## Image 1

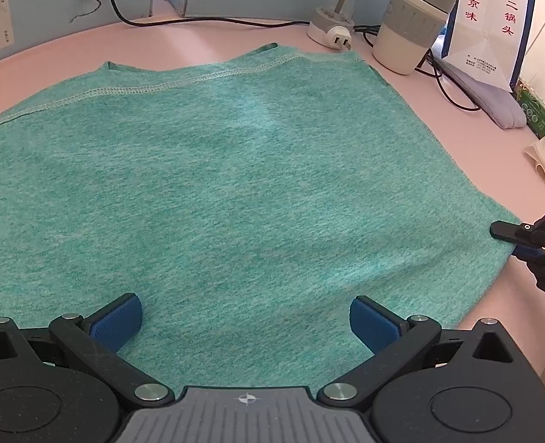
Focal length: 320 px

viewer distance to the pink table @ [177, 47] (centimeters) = 29
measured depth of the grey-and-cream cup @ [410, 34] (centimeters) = 34
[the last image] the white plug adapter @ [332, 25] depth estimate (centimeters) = 35
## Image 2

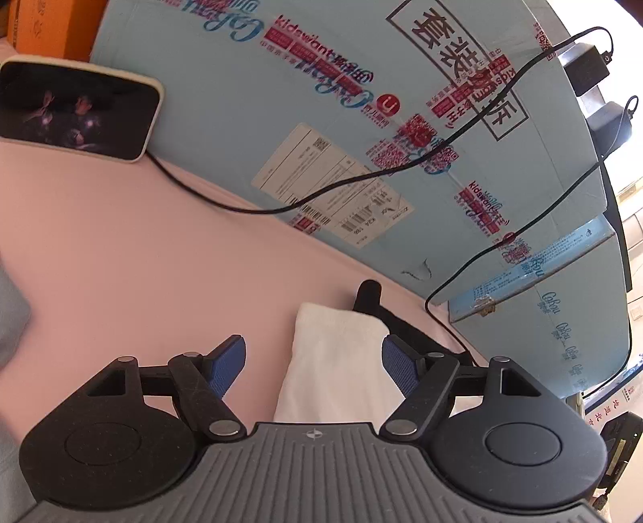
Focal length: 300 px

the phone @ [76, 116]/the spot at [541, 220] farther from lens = spot at [541, 220]
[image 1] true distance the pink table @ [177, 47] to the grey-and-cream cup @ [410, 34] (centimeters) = 29
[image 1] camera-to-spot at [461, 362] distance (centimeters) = 6
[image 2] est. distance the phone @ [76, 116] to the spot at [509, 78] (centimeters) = 32
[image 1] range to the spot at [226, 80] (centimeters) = 26
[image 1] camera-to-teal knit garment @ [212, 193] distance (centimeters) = 19
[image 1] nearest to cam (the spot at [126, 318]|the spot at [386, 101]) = spot at [126, 318]
